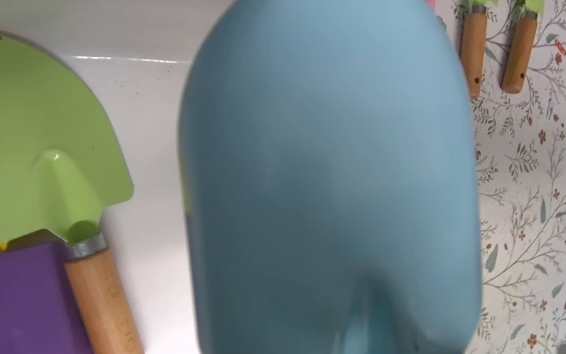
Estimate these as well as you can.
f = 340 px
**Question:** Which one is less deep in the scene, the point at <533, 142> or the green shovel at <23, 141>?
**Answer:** green shovel at <23, 141>

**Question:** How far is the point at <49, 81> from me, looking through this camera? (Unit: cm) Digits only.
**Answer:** 21.2

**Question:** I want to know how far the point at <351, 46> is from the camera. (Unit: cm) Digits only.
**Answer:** 6.4

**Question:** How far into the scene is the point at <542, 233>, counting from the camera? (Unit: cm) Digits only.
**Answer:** 38.4

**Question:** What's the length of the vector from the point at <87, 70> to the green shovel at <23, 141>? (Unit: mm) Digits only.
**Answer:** 55

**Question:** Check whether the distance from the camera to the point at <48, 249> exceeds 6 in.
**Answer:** yep

